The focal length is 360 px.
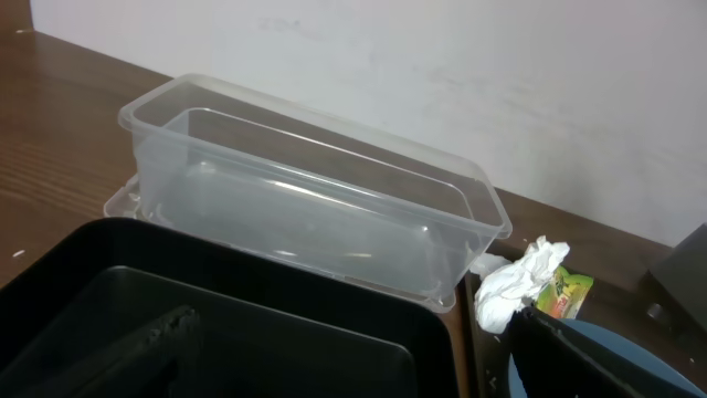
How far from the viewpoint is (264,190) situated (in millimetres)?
281

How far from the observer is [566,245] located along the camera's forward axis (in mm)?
371

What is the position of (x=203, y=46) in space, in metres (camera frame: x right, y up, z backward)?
(-0.238, 0.239, -0.556)

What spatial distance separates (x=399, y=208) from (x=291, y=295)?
10.7cm

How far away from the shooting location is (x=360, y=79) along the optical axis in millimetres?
563

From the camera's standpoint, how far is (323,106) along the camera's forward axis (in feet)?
1.94

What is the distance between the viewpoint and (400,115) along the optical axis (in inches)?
23.19

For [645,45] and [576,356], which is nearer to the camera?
[576,356]

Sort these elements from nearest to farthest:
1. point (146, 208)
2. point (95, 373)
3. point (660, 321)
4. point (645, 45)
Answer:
point (95, 373)
point (146, 208)
point (660, 321)
point (645, 45)

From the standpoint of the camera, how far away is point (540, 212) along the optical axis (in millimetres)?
607

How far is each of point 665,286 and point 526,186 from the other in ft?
0.81

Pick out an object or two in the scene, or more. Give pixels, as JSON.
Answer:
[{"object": "clear box", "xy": [309, 210]}]

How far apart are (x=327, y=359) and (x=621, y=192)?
2.058 feet

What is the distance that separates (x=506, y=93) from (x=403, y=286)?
1.255 feet

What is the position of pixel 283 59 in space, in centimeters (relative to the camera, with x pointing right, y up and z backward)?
(-11.4, 21.9, -55.6)

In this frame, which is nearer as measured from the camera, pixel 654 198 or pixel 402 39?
pixel 402 39

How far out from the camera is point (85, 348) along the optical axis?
0.712 feet

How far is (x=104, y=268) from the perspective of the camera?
0.26 meters
